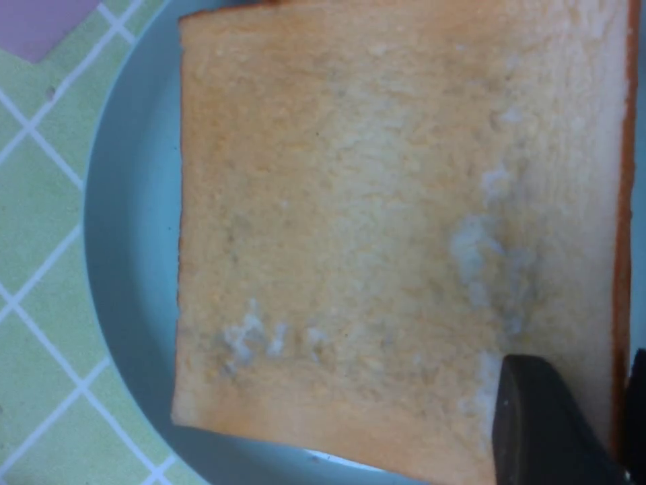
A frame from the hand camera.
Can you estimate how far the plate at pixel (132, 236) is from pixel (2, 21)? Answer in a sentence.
In the real scene, pixel (2, 21) and the plate at pixel (132, 236) are separated by 7.6 centimetres, point to point.
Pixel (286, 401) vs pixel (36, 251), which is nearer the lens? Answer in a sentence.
For pixel (286, 401) versus pixel (36, 251), closer to the camera is pixel (286, 401).
